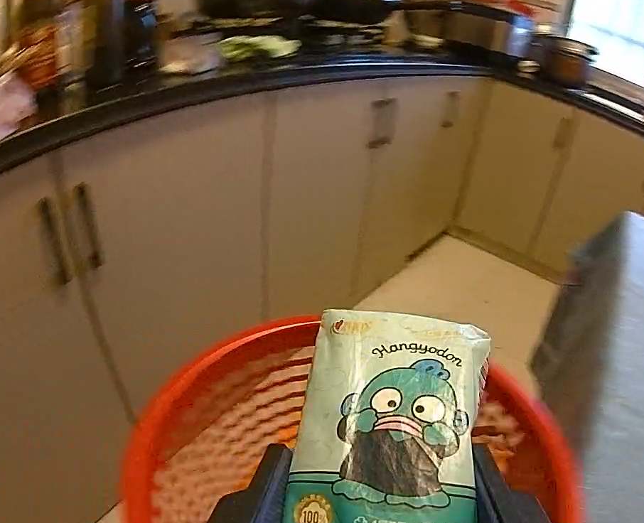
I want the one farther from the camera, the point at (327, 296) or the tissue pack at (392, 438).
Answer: I'd go with the point at (327, 296).
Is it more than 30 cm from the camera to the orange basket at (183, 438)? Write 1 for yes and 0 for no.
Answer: 0
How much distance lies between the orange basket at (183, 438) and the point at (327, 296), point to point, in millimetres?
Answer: It comes to 1029 mm.
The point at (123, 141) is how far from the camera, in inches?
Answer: It's 21.6 in away.
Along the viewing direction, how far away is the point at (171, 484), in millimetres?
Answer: I'd say 180 mm.
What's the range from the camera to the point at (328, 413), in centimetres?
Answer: About 10.9 cm from the camera.
